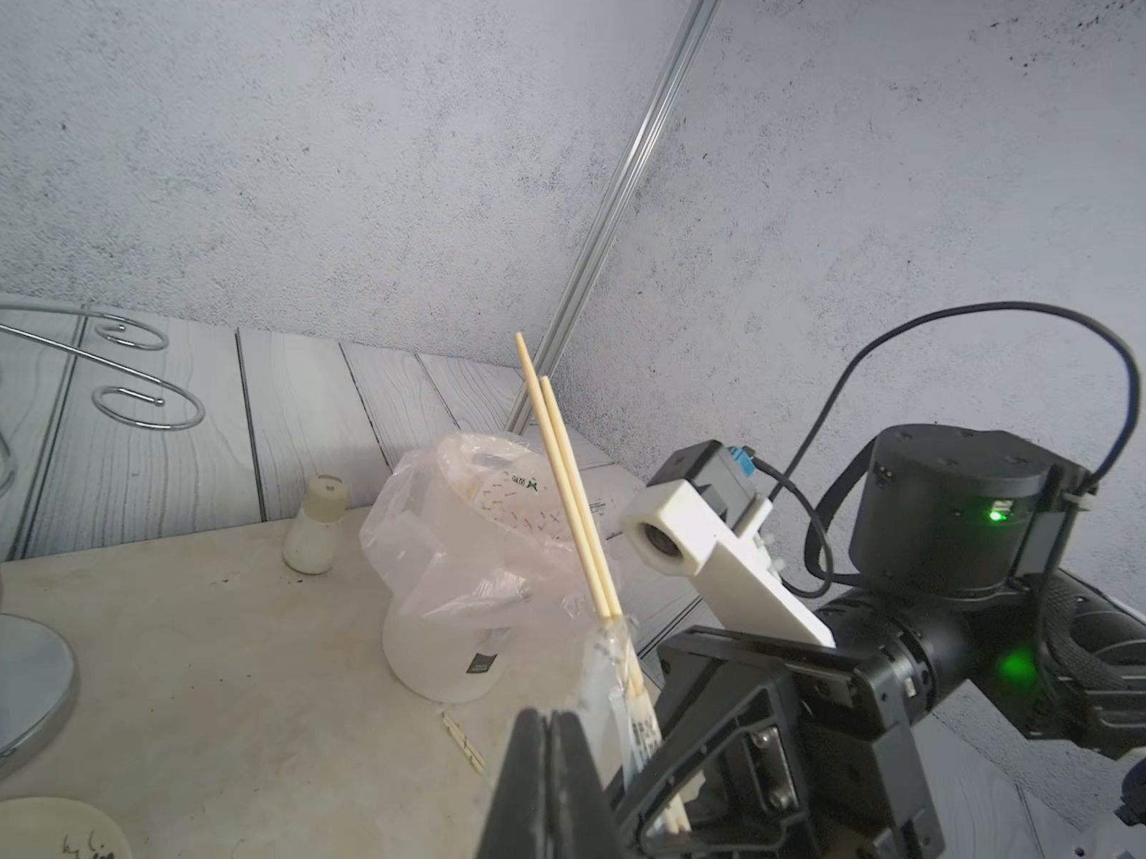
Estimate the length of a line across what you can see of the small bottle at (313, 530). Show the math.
Actual size ≈ 12.1 cm
Endpoints: (304, 574), (325, 475)
Size in the image = √((325 − 304)² + (574 − 475)²) = 101 px
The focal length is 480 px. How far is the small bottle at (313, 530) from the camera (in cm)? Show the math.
Depth = focal length × actual size ÷ size in the image = 480 × 12.1 ÷ 101 = 57.5 cm
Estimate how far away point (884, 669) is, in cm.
16.2
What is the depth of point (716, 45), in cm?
71.4
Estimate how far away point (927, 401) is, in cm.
58.7
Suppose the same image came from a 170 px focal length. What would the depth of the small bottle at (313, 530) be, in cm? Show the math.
Depth = focal length × actual size ÷ size in the image = 170 × 12.1 ÷ 101 = 20.4 cm
